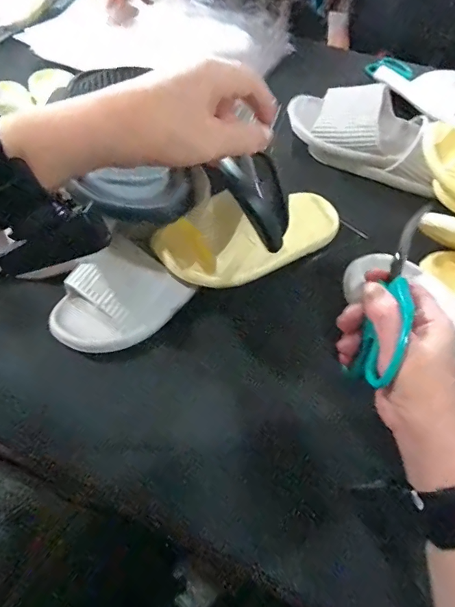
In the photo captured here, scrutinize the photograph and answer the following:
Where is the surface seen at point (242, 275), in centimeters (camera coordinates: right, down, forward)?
(1.8, -3.3, 48.1)

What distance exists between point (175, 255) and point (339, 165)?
0.334 meters

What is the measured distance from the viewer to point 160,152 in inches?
9.51

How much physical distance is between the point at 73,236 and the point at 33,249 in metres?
0.026

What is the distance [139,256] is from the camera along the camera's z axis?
1.489 ft

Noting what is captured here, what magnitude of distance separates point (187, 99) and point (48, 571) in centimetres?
36.9

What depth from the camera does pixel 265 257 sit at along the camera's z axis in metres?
0.492

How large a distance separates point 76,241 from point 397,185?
0.518 m

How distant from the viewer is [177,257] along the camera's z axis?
1.581 feet

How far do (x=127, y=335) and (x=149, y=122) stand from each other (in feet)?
0.884

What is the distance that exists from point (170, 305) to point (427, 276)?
0.299 metres

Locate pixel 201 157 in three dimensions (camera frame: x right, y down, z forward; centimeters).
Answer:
(-1.6, -9.0, 25.4)

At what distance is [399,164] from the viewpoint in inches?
24.38

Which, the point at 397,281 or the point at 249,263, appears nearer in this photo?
the point at 397,281

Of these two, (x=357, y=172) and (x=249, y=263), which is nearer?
(x=249, y=263)

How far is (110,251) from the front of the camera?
0.448m

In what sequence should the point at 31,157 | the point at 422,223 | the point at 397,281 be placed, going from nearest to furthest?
the point at 31,157
the point at 397,281
the point at 422,223

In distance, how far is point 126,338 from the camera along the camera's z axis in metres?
0.452

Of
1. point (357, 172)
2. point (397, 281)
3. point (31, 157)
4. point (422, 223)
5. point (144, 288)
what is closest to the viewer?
point (31, 157)

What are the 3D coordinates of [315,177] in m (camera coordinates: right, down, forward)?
(0.142, -0.204, 0.668)

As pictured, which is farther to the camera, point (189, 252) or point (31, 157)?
point (189, 252)

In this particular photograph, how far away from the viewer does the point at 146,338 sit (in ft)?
1.531

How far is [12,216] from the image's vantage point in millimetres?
251
